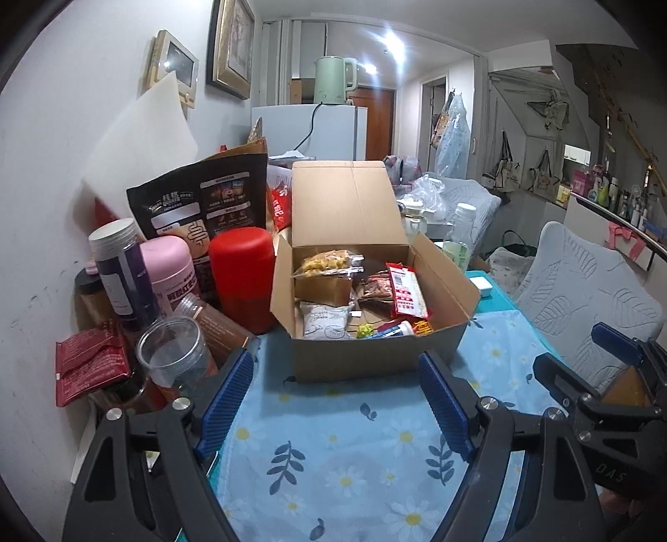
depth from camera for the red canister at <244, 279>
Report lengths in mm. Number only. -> 345
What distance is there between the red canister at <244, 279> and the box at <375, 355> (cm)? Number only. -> 20.4
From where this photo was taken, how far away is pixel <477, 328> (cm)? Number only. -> 41.2
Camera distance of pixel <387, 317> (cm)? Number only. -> 43.6
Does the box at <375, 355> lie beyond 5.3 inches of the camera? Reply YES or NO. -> YES
